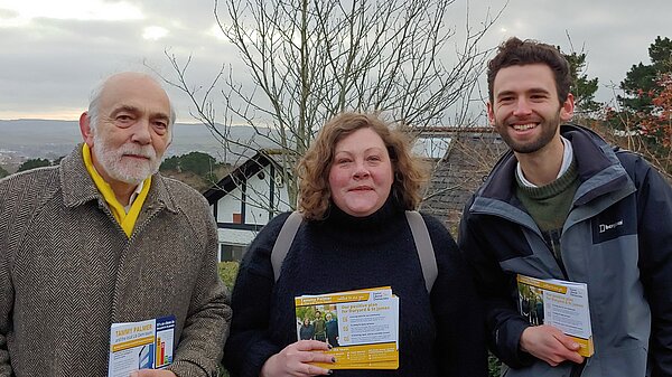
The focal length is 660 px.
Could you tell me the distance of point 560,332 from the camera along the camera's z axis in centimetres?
271

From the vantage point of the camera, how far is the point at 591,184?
2.63 meters

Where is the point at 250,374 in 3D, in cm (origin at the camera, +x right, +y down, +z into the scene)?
(-38, 83, 293)

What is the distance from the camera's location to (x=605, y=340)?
8.77ft

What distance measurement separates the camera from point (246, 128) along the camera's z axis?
27.1 feet

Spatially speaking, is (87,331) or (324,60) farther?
(324,60)

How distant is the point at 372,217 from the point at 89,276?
1213mm

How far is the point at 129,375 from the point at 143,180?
31.6 inches

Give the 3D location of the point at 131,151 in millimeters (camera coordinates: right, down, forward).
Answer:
(-850, -154, 2727)

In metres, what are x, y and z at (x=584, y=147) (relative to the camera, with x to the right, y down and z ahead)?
(1.06, -0.18, 2.79)

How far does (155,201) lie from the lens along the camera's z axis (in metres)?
2.84

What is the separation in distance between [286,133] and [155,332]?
5.49 metres

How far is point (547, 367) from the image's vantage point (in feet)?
9.16

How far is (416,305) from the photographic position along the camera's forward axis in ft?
9.30

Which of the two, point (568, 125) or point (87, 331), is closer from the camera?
point (87, 331)

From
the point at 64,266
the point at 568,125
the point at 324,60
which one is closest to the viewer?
the point at 64,266

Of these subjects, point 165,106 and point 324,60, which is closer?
point 165,106

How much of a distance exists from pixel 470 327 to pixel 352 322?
0.58 meters

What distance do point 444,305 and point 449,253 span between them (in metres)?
0.24

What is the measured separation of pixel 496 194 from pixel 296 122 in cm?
526

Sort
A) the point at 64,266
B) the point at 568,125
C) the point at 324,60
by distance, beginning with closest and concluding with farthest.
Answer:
the point at 64,266, the point at 568,125, the point at 324,60

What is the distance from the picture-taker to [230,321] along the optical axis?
3.11m

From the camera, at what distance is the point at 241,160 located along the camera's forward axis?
28.2 feet
